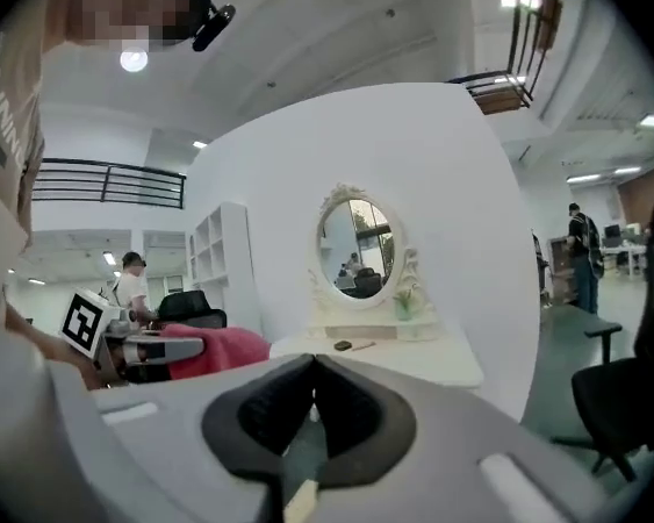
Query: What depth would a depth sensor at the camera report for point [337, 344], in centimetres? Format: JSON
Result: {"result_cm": 81.9}
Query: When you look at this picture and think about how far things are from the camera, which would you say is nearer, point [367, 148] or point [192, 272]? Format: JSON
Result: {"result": "point [367, 148]"}
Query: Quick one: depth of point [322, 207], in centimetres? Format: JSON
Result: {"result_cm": 107.2}
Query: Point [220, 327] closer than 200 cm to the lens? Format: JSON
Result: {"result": true}
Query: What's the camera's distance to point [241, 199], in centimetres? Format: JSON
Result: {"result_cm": 163.9}
